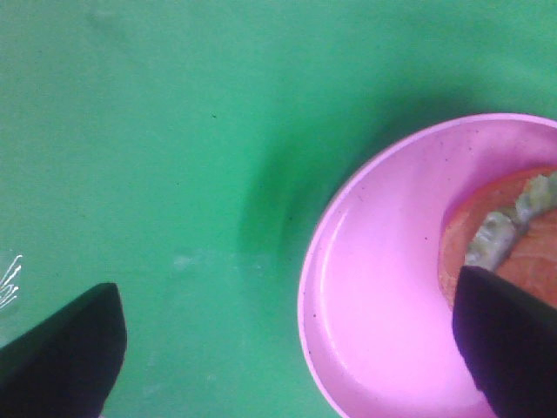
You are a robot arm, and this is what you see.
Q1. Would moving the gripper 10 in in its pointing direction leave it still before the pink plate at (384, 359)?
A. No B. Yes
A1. A.

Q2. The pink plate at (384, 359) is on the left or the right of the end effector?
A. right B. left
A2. A.

